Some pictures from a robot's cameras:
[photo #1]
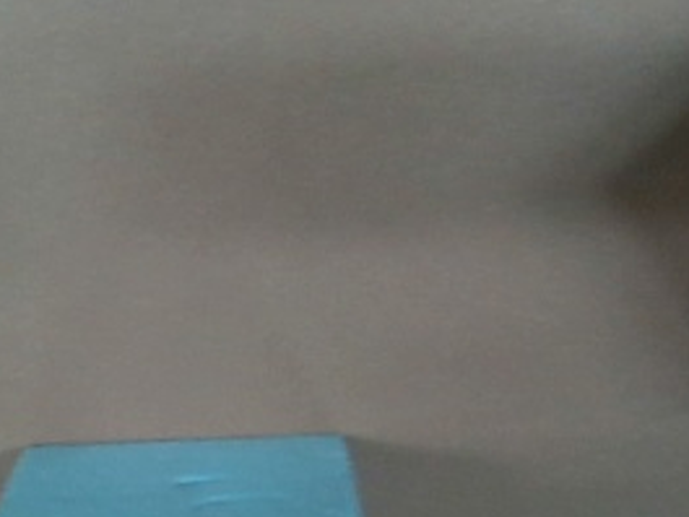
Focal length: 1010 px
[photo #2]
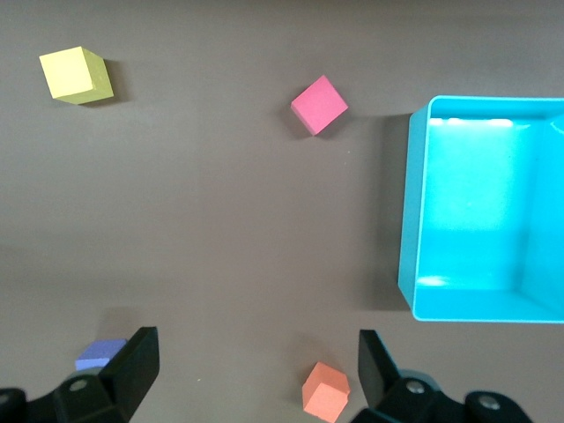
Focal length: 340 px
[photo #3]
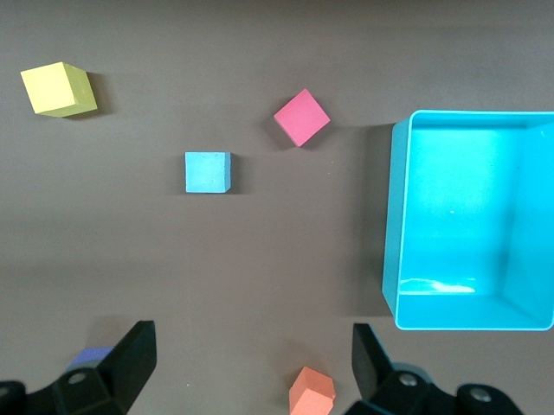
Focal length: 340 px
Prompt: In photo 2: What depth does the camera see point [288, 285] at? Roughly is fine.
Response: The distance between the lens and point [288, 285] is 60 centimeters.

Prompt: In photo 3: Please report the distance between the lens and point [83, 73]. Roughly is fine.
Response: Point [83, 73] sits 52 centimeters from the camera.

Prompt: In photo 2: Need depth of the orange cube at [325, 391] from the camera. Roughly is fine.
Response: From the look of it, the orange cube at [325, 391] is 57 centimeters from the camera.

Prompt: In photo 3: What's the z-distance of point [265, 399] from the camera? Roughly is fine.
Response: The camera is separated from point [265, 399] by 64 centimeters.

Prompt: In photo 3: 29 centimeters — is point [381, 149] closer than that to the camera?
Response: No.

